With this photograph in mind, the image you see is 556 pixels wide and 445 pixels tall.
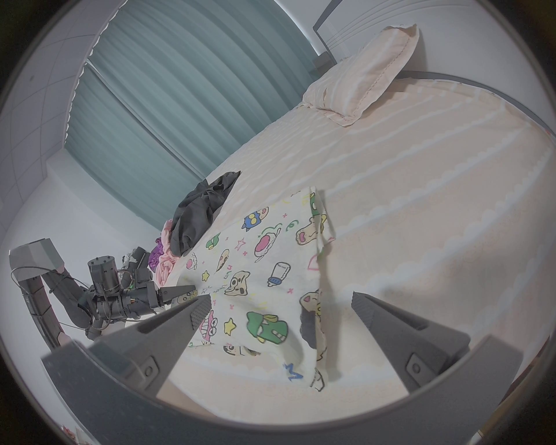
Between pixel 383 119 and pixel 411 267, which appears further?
pixel 383 119

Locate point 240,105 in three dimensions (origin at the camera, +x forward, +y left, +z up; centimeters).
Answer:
(117.0, 34.8, 110.2)

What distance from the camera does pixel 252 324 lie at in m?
0.133

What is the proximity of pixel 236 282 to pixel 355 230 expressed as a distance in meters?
0.175

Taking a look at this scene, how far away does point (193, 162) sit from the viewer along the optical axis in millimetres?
1535

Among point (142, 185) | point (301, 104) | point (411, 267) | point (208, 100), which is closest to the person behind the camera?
point (411, 267)

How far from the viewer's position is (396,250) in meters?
0.126

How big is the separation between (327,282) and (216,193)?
0.494 metres

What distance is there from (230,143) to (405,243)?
167.8 cm

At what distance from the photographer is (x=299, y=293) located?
14.7cm

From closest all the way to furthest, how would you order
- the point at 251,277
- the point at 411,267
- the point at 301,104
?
the point at 411,267
the point at 251,277
the point at 301,104

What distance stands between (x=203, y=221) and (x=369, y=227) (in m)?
0.465

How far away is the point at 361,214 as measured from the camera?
17.4 cm

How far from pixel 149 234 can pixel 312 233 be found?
299.6cm

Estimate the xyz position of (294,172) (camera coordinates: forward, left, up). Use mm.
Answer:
(334, -39, 115)

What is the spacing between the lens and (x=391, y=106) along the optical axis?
10.34 inches

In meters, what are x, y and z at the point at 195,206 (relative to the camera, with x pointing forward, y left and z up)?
(0.457, 0.272, 0.055)

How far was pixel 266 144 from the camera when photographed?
671mm

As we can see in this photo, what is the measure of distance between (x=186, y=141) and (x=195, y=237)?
1.485m

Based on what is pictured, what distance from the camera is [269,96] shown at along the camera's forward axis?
1.126m

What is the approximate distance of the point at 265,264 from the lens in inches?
7.95

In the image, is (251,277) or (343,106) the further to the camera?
(343,106)
